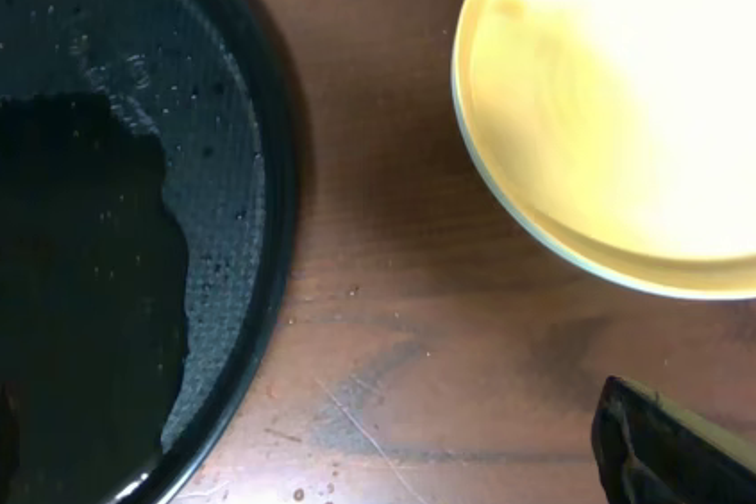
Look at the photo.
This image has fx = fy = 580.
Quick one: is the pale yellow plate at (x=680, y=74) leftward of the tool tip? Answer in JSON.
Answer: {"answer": false}
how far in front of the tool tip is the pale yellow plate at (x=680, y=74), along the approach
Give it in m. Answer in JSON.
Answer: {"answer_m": 0.189}
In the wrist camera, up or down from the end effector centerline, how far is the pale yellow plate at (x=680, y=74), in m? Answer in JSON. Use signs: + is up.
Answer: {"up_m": 0.021}
